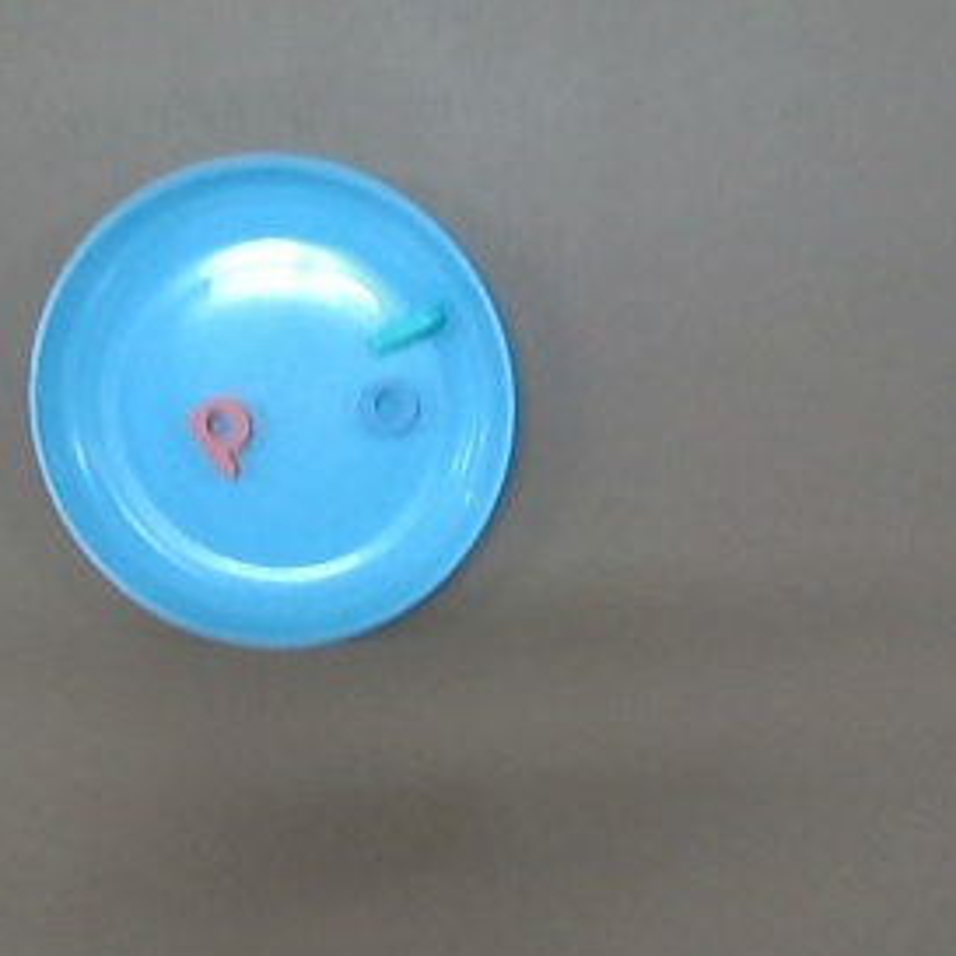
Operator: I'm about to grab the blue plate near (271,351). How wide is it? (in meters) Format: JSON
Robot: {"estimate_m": 0.20}
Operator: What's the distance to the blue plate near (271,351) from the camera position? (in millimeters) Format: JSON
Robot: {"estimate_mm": 563}
